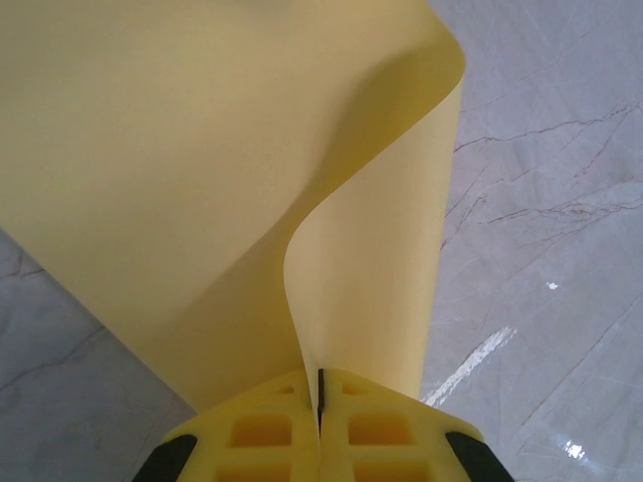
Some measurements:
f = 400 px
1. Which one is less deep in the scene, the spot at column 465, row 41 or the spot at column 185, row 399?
the spot at column 185, row 399
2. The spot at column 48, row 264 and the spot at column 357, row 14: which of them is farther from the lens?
the spot at column 357, row 14
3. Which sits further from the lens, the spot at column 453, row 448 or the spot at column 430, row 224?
the spot at column 430, row 224
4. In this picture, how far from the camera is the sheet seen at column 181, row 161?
7.6 centimeters
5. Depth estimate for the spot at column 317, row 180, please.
9.0 centimeters
